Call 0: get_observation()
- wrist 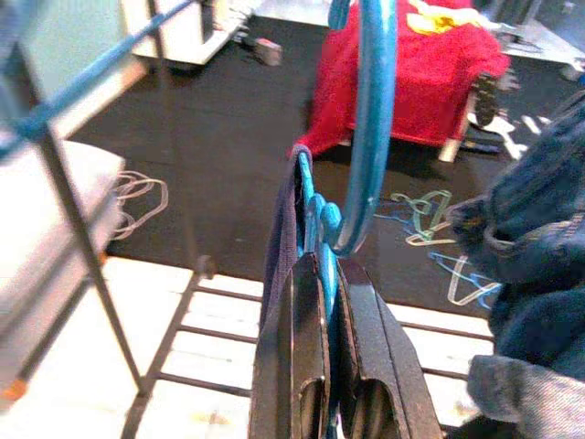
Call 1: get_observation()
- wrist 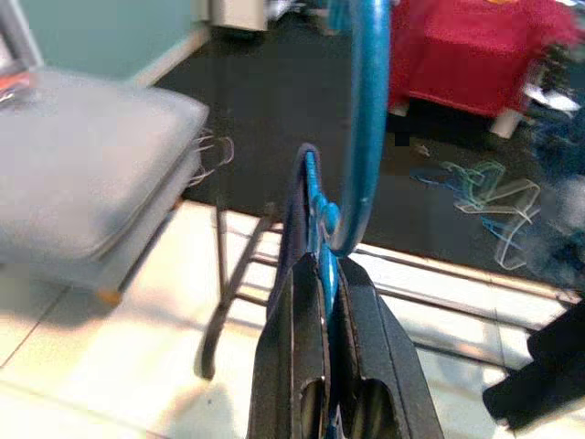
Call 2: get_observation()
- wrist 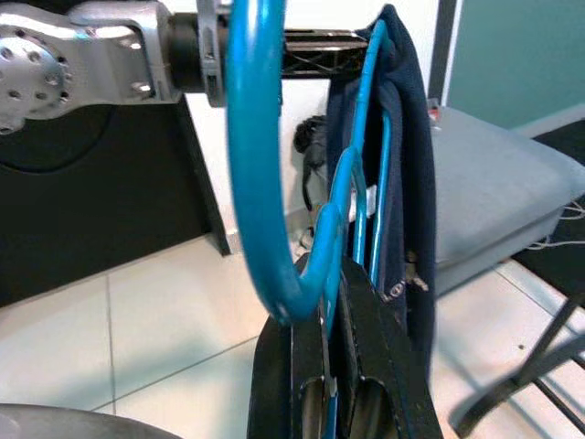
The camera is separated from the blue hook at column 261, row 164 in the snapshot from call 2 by 60 millimetres.
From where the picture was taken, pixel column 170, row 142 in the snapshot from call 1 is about 850 millimetres away.
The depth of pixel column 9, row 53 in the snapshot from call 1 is 997 millimetres.
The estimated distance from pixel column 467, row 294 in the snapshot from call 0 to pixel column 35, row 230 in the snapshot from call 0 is 1114 millimetres.
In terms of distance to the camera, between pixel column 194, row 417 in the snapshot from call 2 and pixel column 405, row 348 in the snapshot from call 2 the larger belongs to pixel column 194, row 417 in the snapshot from call 2.
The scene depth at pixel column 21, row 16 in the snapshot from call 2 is 192 millimetres.
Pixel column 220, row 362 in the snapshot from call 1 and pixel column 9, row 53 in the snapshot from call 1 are 1009 millimetres apart.
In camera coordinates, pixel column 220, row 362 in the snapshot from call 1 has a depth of 855 millimetres.
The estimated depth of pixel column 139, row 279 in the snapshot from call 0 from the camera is 1030 millimetres.
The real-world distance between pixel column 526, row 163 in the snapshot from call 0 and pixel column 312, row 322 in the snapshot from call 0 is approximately 329 millimetres.
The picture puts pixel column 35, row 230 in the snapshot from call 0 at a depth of 662 millimetres.
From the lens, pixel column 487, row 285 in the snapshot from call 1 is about 1064 millimetres away.
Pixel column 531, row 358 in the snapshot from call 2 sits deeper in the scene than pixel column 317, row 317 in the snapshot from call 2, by 637 millimetres.
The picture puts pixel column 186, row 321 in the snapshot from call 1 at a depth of 914 millimetres.
